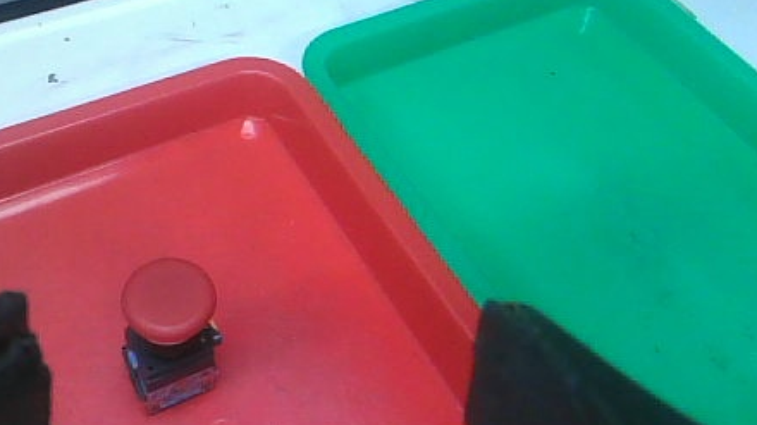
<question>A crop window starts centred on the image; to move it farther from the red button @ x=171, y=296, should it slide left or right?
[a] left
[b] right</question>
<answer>[b] right</answer>
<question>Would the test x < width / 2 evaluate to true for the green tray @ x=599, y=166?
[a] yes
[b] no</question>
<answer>[b] no</answer>
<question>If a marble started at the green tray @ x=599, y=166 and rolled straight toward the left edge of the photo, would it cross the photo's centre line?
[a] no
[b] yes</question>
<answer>[b] yes</answer>
